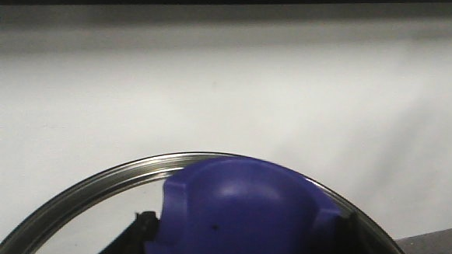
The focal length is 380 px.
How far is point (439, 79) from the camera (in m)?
0.391
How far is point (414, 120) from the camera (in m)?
0.406
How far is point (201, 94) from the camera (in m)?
0.317
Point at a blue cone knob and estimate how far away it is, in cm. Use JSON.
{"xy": [243, 252], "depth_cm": 11.7}
